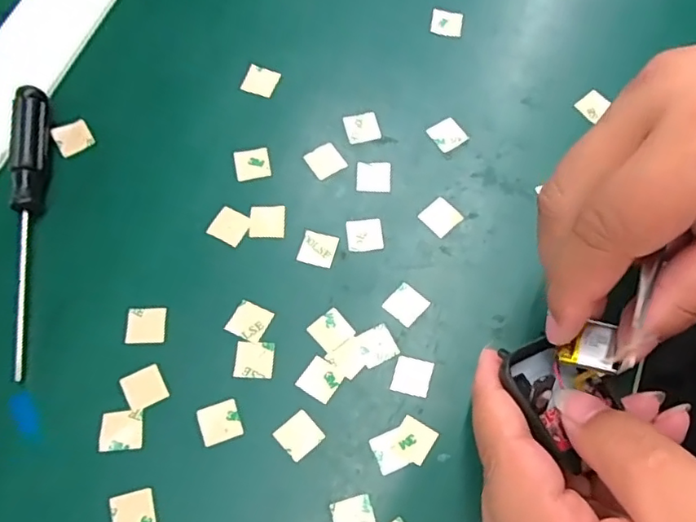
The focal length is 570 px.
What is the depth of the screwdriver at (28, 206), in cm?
24.1
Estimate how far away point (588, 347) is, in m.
0.205
